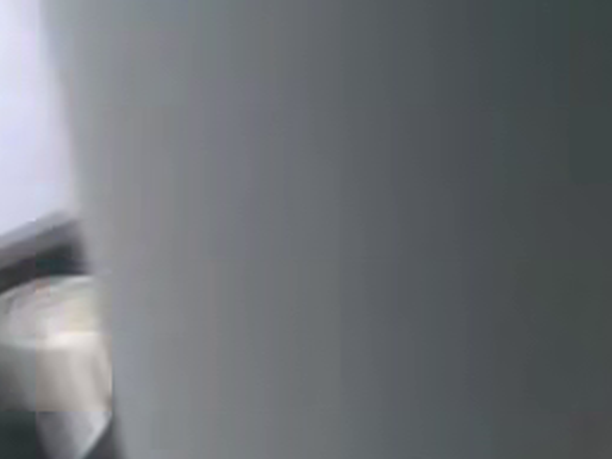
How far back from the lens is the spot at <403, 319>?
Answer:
51 mm.
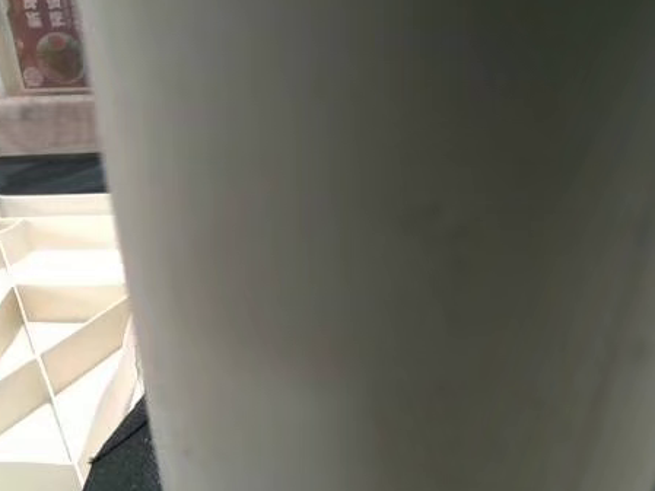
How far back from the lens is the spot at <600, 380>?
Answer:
53 mm.
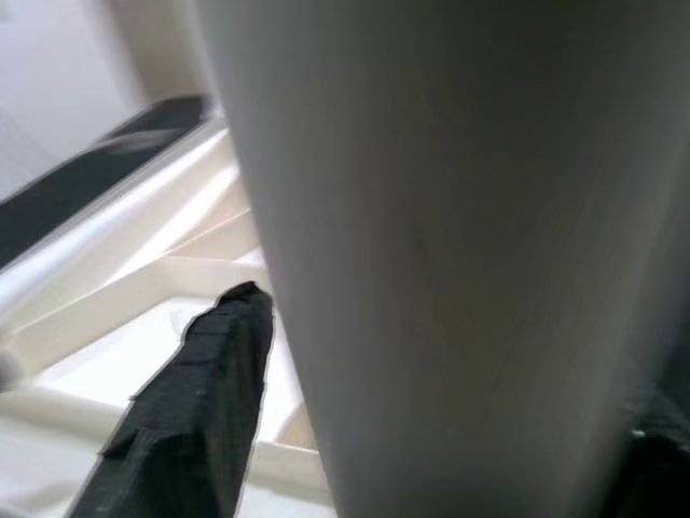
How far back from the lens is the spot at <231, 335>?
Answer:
76 mm.
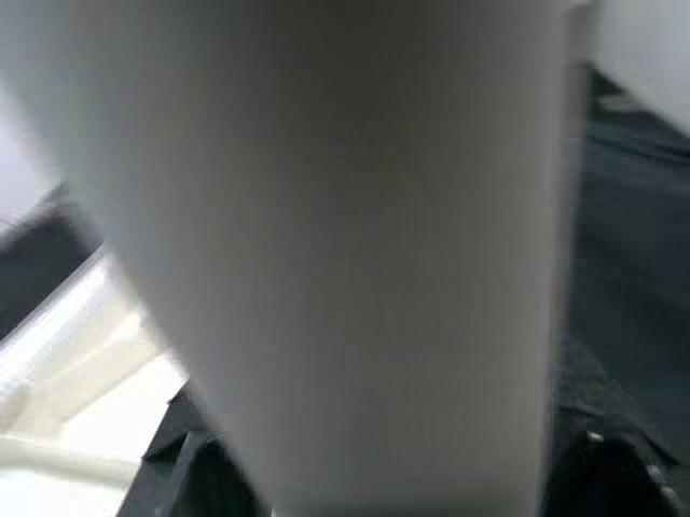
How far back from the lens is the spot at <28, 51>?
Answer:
40 mm.
